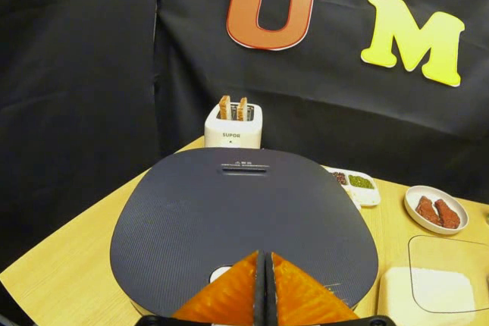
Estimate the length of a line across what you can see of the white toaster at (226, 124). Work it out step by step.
Real span ~ 11.8 cm
Endpoints: (205, 124), (261, 125)
Apparent span = sqrt((261 - 205)**2 + (125 - 124)**2) = 56 px
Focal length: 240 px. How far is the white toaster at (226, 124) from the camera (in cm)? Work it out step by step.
Distance = focal length * real span / apparent span = 240 * 11.8 / 56 = 50.6 cm
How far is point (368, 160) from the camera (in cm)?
74.4
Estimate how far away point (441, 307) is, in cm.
21.9
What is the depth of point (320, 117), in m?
0.717
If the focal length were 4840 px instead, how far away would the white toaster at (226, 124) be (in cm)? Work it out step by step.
Distance = focal length * real span / apparent span = 4840 * 11.8 / 56 = 1019.9 cm
